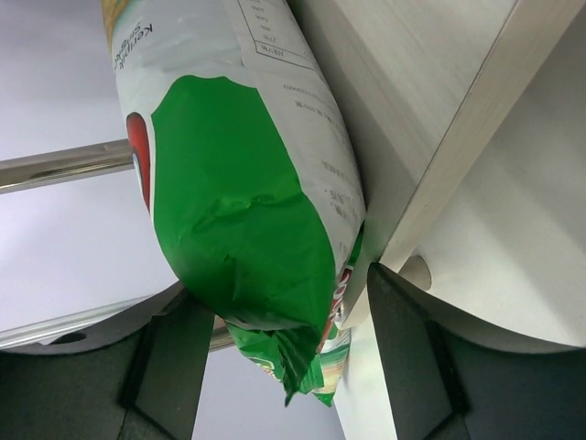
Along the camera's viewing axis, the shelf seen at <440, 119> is 8.8 centimetres out.
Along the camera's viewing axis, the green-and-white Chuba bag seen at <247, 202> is 9.0 centimetres out.
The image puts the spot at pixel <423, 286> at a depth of 23.7 centimetres.
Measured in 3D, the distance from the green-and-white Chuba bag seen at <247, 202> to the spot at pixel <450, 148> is 5.4 centimetres.
